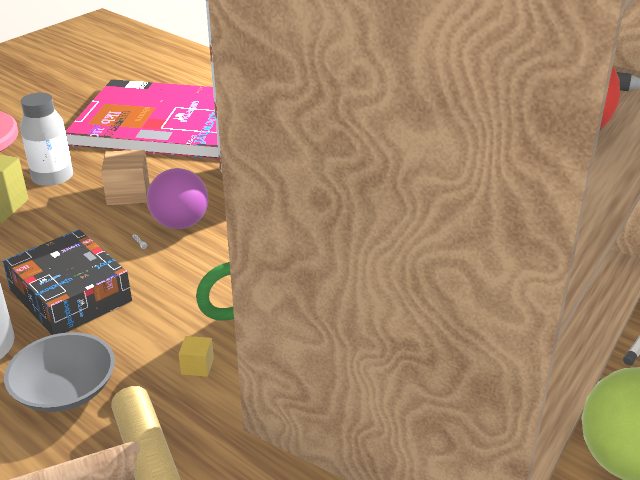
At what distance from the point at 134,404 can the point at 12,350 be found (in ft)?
0.47

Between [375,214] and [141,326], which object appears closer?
[375,214]

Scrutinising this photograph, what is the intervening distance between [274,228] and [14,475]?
0.26m

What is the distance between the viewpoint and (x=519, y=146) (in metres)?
0.39

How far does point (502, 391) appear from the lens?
0.46 metres

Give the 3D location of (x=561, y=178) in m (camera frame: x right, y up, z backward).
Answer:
(0.106, 0.027, -0.382)

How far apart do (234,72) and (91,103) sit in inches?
23.70

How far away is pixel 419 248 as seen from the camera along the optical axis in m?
0.45

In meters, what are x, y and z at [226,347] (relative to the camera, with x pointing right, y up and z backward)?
(-0.074, -0.085, -0.688)

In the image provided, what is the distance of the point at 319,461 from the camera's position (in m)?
0.59

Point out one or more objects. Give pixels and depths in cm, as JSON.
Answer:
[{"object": "bottle", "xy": [45, 140], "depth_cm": 86.0}, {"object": "ball", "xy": [177, 198], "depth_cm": 78.6}]

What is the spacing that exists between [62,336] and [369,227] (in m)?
0.32

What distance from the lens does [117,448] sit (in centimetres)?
57.1

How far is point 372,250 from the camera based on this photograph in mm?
463

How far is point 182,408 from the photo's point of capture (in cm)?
63.4

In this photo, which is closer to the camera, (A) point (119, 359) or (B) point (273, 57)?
(B) point (273, 57)

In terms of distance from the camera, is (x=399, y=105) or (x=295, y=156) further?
(x=295, y=156)

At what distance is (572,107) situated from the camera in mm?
362
